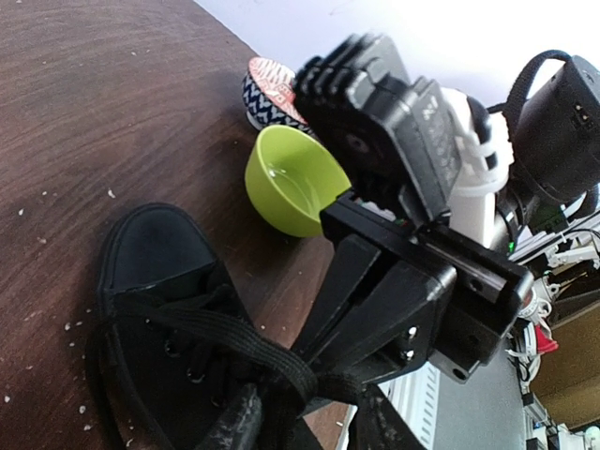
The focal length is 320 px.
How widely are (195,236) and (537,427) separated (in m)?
0.814

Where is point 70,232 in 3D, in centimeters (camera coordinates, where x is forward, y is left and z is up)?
(15.9, 14.8, 0.1)

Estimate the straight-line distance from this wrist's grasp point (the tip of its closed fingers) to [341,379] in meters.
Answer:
0.012

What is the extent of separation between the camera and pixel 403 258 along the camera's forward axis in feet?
0.381

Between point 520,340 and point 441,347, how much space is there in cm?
62.3

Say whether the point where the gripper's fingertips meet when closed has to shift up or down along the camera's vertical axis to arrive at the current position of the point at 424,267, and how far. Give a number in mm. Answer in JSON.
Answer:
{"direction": "up", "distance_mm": 41}

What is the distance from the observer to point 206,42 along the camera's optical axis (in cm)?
38.7

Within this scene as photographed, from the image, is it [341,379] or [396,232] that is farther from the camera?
[396,232]

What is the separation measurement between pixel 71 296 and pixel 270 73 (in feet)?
1.095

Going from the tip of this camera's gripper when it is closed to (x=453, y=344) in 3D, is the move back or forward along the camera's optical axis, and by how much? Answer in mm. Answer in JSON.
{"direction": "forward", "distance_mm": 37}

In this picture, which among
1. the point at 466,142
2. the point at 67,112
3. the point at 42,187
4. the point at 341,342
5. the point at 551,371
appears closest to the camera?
the point at 466,142

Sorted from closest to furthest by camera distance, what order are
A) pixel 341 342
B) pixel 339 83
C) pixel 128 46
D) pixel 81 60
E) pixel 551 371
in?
pixel 339 83 < pixel 341 342 < pixel 81 60 < pixel 128 46 < pixel 551 371

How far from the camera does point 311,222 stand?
24.8 centimetres

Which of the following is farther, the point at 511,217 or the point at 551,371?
the point at 551,371

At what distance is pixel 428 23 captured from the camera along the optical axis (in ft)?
1.400

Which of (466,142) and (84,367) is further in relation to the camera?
(84,367)

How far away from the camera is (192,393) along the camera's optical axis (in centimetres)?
13.1

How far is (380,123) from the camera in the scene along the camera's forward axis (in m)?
0.061

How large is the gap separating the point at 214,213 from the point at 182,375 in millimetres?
144

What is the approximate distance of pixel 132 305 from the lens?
0.443 ft

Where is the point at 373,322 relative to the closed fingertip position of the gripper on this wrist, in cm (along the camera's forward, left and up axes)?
(1.4, -2.2, 2.2)

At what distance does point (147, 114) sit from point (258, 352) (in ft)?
0.815

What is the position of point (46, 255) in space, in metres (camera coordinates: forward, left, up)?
(0.142, 0.154, -0.012)

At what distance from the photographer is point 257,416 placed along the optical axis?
0.082 metres

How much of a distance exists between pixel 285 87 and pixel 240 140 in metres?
0.113

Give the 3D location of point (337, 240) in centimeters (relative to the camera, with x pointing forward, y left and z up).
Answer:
(15.1, -1.4, -0.3)

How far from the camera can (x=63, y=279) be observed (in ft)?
0.471
